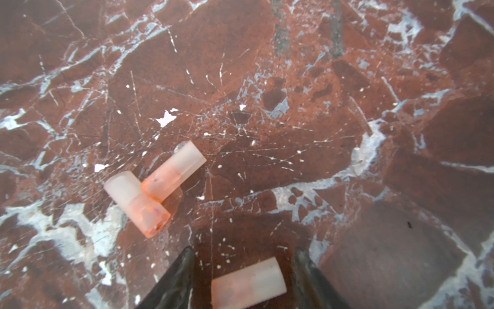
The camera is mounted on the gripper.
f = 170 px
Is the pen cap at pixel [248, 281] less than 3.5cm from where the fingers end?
yes
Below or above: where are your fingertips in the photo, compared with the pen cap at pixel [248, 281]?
above
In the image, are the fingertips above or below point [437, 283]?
above
